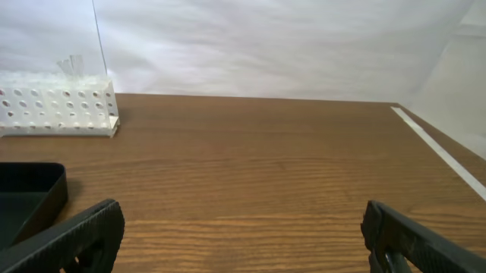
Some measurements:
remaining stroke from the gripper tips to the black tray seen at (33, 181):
17 cm
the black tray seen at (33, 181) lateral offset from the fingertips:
26 cm to the left
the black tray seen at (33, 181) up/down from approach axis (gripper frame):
12 cm down
